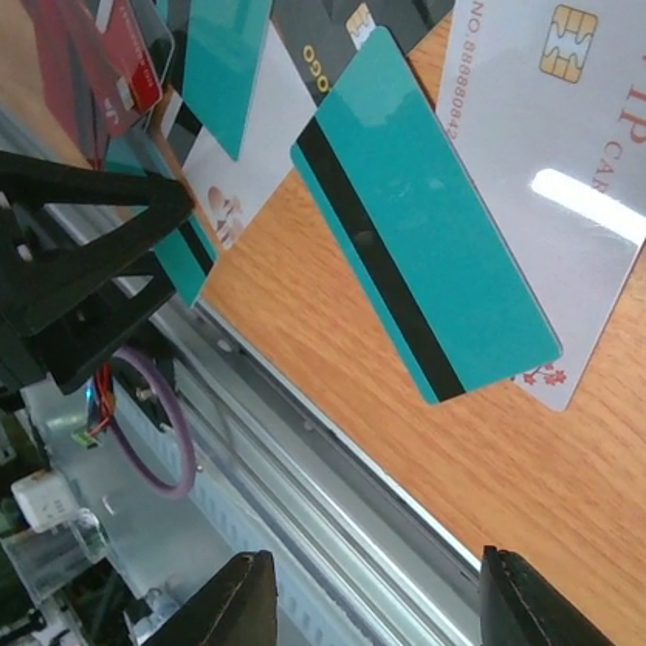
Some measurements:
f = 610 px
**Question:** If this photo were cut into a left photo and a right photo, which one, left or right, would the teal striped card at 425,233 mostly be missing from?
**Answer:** left

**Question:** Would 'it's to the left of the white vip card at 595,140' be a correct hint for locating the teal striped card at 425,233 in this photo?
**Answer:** yes

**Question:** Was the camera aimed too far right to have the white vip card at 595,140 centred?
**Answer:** no

